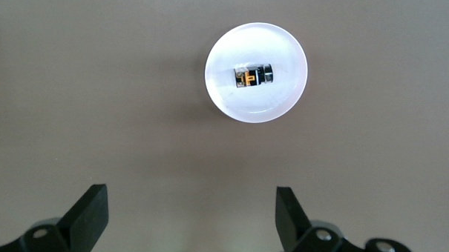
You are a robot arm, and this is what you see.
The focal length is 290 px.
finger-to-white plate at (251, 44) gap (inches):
15.5
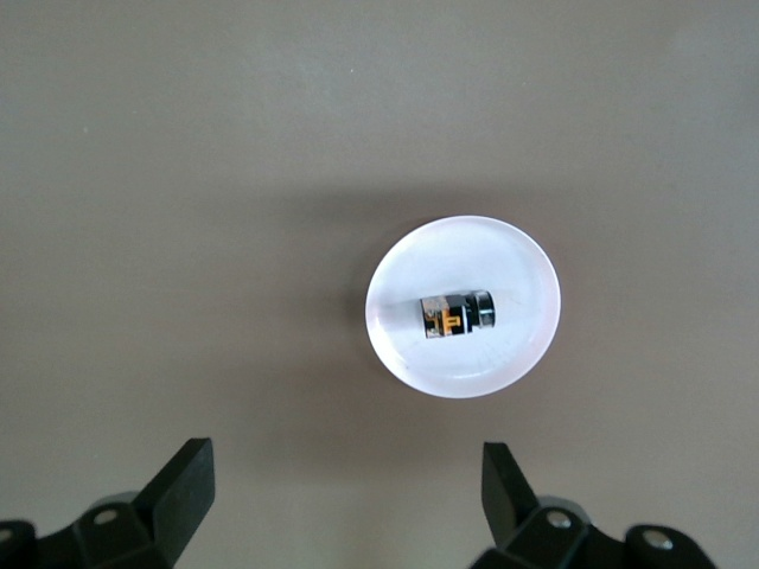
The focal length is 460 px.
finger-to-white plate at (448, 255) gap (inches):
11.7
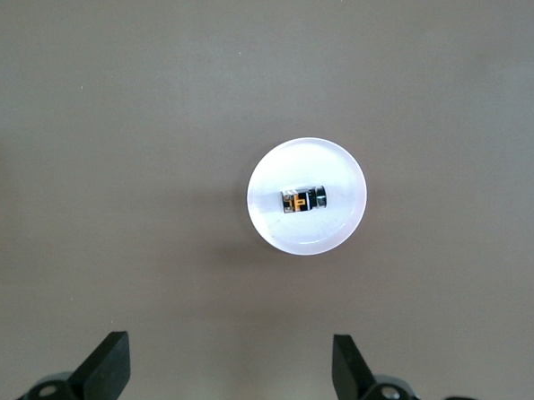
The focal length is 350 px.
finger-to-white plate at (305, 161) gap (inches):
16.3
